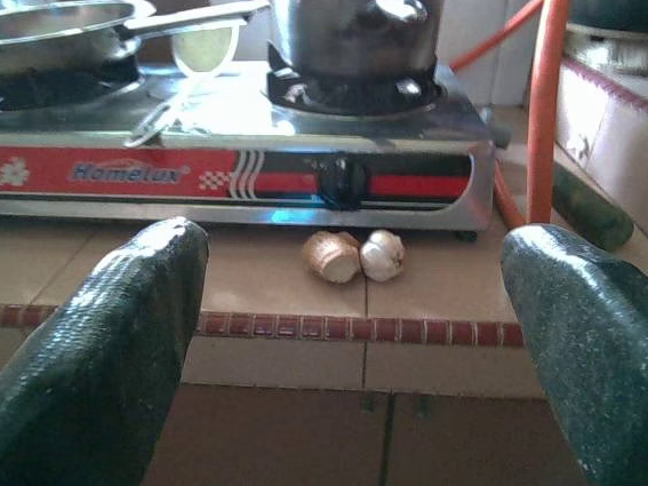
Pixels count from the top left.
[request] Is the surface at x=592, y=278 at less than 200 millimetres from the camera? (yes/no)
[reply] Yes
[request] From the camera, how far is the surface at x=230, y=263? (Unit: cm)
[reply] Approximately 42.0 centimetres.
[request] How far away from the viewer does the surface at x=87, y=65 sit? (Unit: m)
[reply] The camera is 0.521 metres from the surface at x=87, y=65.
